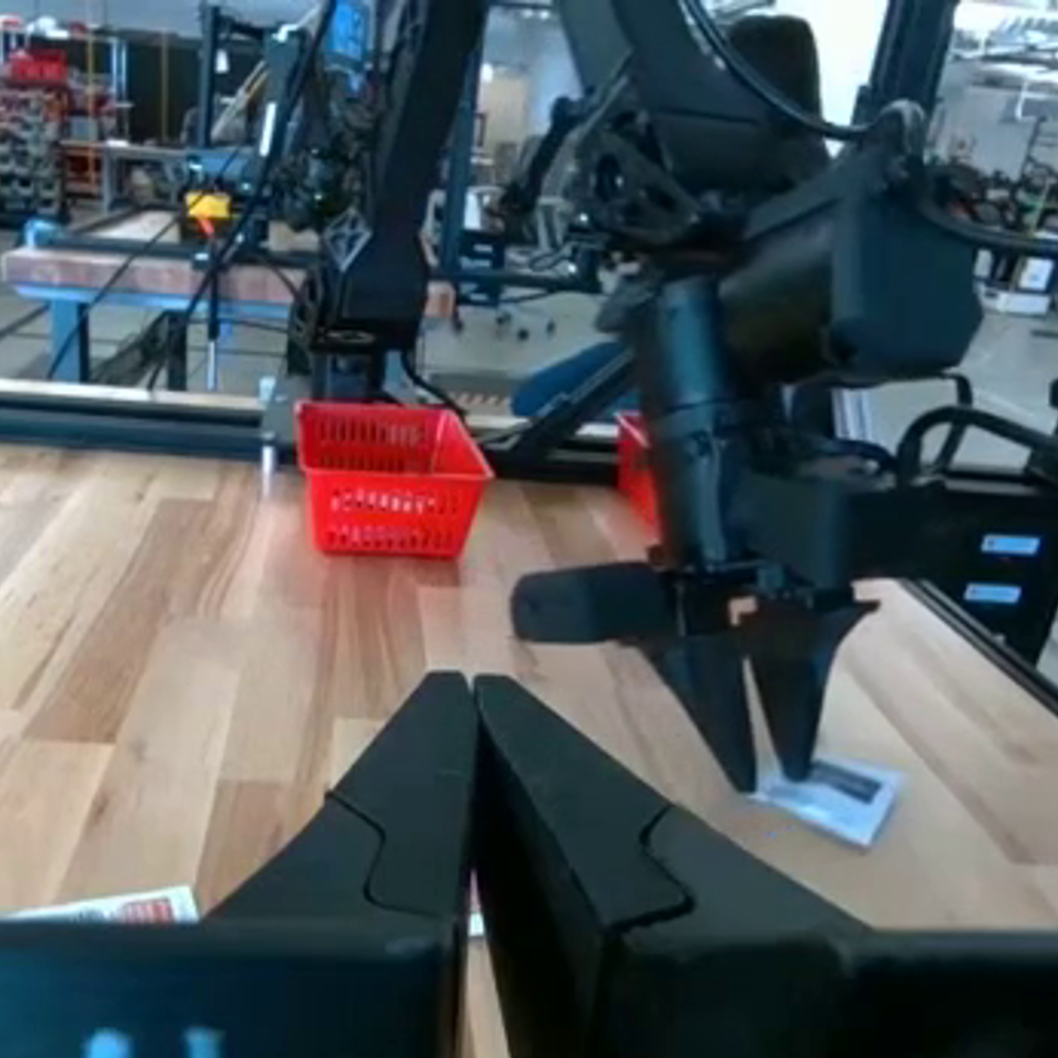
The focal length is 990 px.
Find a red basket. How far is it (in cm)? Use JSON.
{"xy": [380, 444], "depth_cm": 71.7}
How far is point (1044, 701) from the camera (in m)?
0.495
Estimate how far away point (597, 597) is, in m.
0.365
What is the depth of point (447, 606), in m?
0.557
